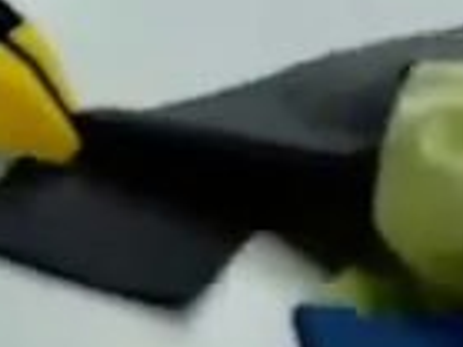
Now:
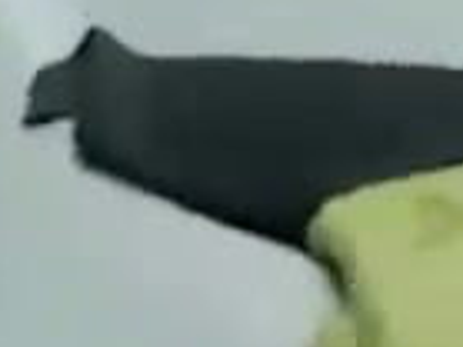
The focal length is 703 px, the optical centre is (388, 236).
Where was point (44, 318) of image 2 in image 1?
hidden
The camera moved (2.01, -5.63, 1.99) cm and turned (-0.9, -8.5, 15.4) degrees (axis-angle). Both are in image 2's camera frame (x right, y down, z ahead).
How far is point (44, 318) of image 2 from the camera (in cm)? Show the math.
In image 1: hidden, so can't triangulate
Depth by eye: about 25.5 cm
